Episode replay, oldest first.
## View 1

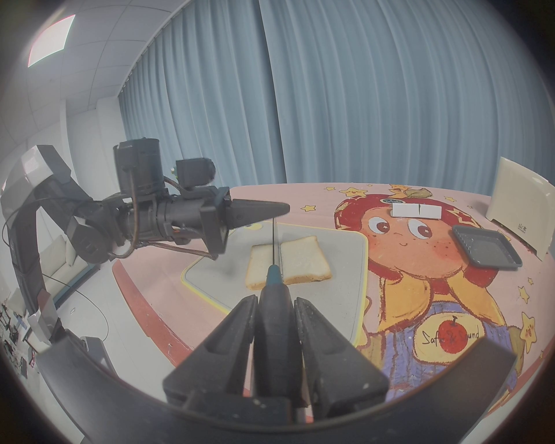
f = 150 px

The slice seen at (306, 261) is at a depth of 19 centimeters.
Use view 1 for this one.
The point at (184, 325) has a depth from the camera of 14 centimeters.
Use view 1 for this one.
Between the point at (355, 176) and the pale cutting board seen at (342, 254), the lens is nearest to the pale cutting board seen at (342, 254).
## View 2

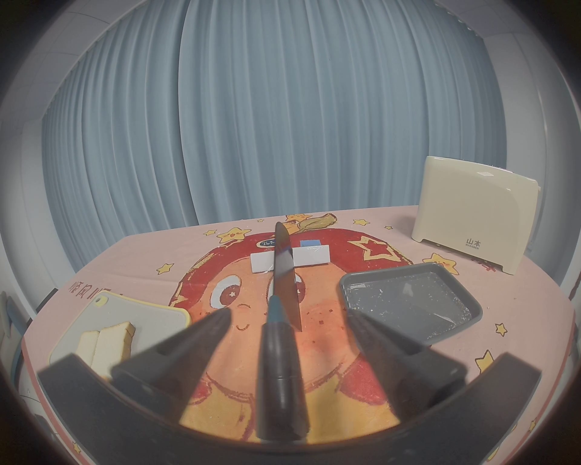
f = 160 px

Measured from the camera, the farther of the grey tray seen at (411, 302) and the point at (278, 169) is the point at (278, 169).
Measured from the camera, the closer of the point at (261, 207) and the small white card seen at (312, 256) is the small white card seen at (312, 256).
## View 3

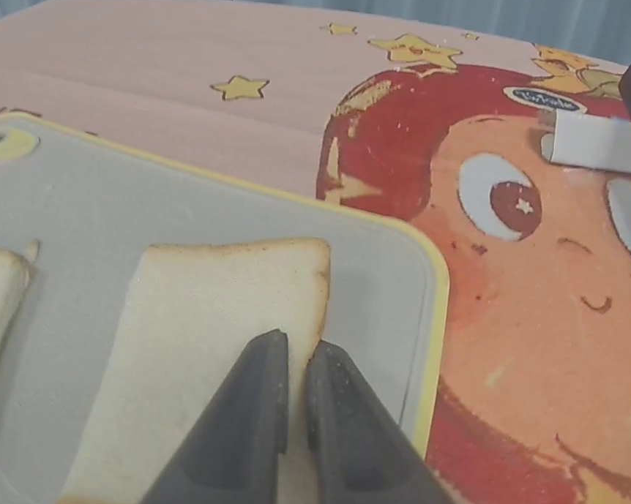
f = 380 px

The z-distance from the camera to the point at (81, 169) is 15 centimeters.
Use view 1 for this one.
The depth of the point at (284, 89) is 77 centimeters.
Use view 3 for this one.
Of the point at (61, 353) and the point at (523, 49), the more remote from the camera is the point at (523, 49).
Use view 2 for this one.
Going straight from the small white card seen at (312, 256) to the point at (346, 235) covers 12 centimeters.
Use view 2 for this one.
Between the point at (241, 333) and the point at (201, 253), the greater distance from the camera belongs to the point at (201, 253).
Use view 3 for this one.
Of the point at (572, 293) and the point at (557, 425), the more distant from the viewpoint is the point at (572, 293).
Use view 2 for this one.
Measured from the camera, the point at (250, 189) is 91 centimeters away.
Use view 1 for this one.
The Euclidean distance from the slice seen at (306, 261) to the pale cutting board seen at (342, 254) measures 6 centimeters.
